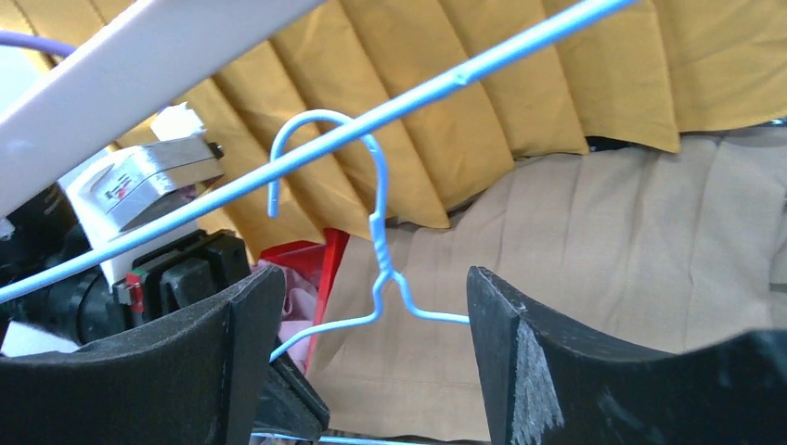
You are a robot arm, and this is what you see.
Q: Could you estimate how far the tan skirt at (575, 278) is from the fingertips of the gripper? Give it in millimeters.
A: About 234 millimetres.
